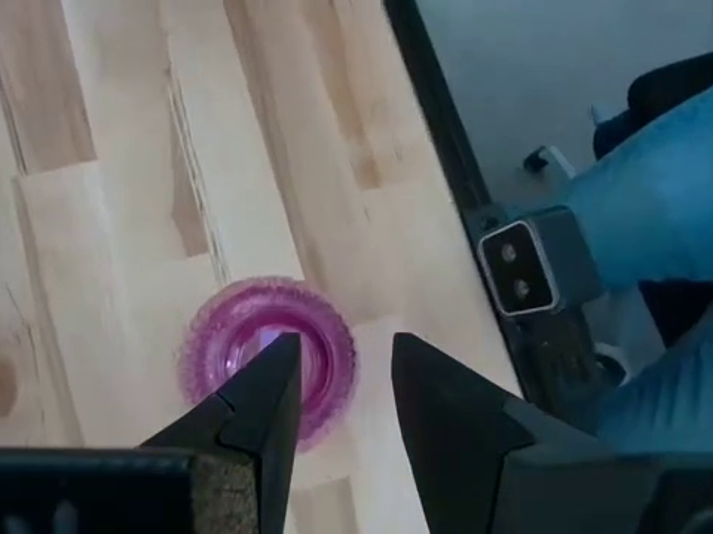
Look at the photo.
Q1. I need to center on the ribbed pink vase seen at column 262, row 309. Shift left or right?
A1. left

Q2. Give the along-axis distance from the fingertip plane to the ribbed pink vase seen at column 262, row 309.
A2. 3.6 cm

